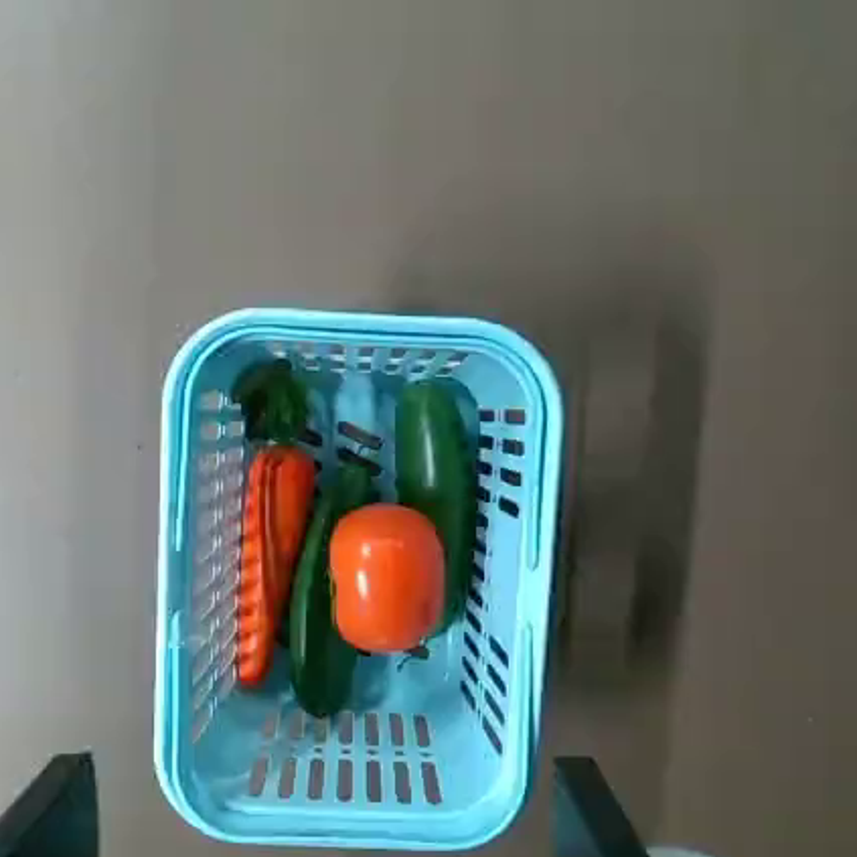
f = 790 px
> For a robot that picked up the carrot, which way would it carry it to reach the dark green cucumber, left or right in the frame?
right
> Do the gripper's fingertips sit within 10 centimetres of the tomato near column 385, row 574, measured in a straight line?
no
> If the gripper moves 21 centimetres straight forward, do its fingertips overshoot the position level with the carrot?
no
